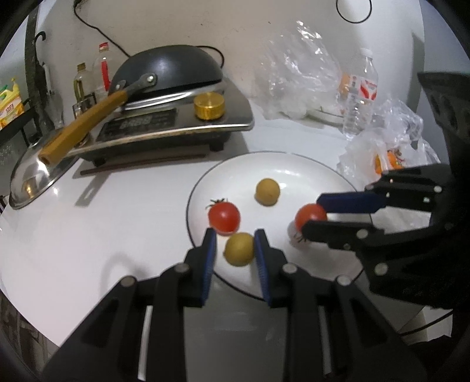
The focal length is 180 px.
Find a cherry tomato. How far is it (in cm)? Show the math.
Location: (224, 215)
Endpoints: (224, 201), (224, 234)
Apparent size = 234 − 201 = 33 px
Real size ≈ 2.8 cm
Depth = focal length × real size ÷ apparent size = 180 × 2.8 ÷ 33 = 15.3 cm
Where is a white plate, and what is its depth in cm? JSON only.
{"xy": [302, 178], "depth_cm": 20.7}
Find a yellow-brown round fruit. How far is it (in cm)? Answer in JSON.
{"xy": [238, 252], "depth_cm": 12.5}
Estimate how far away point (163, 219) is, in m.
0.182
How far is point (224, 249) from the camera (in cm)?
14.3
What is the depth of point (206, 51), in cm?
46.6
